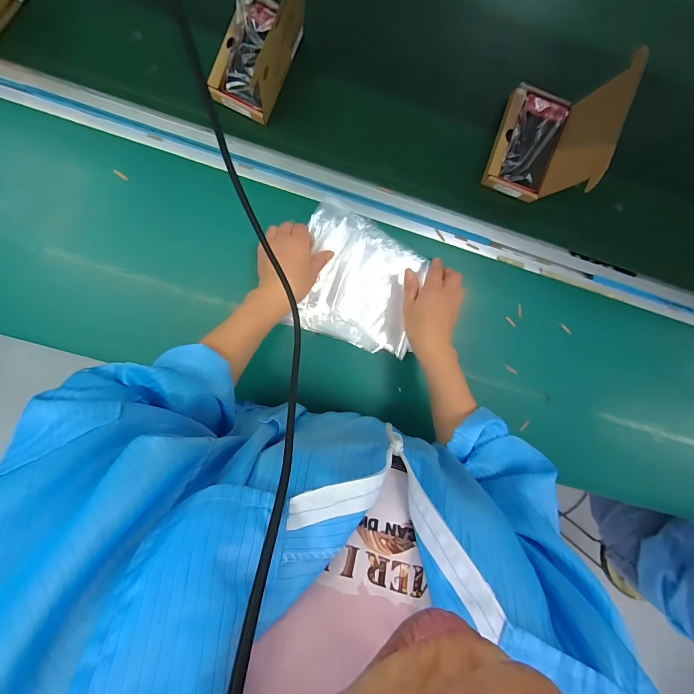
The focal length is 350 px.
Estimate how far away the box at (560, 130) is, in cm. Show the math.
Edges: (481, 183), (647, 47)
True size ≈ 27.0 cm
Apparent size = √((647 - 481)² + (183 - 47)²) = 215 px
Depth = focal length · true size / apparent size = 350 · 27.0 / 215 = 44.0 cm
